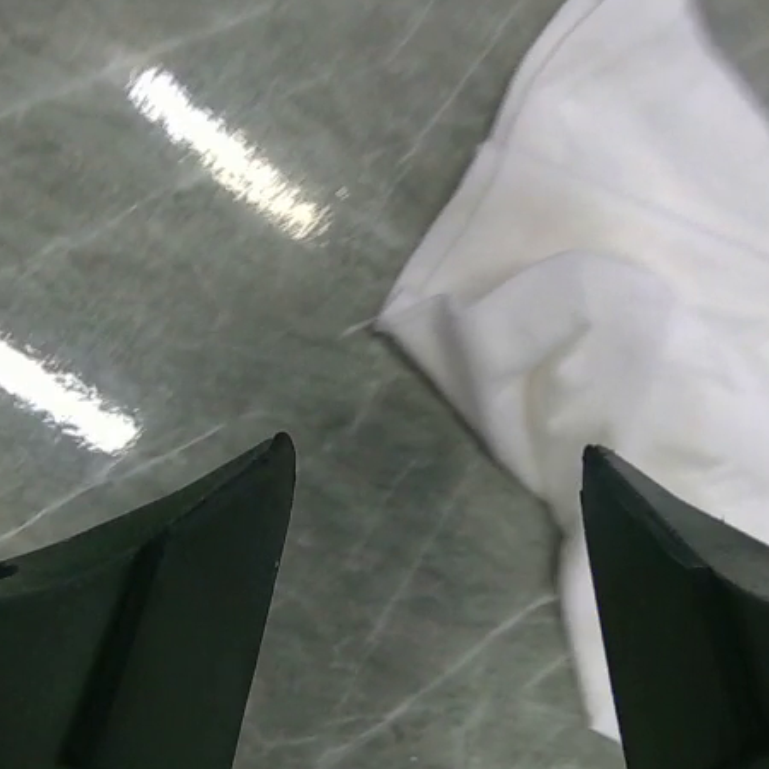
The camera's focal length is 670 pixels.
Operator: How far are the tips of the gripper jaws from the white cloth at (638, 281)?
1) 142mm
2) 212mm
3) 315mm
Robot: 1
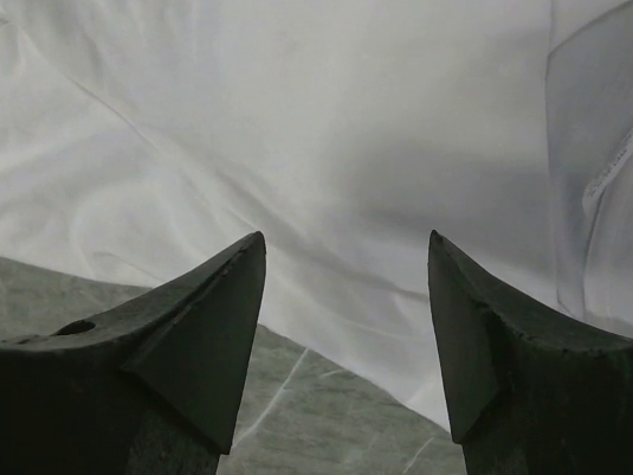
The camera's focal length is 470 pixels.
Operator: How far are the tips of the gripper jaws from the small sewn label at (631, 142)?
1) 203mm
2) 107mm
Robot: 2
